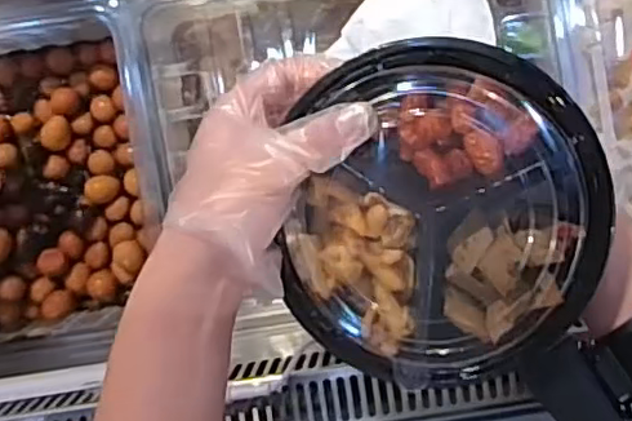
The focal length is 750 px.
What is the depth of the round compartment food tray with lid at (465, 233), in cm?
38.6
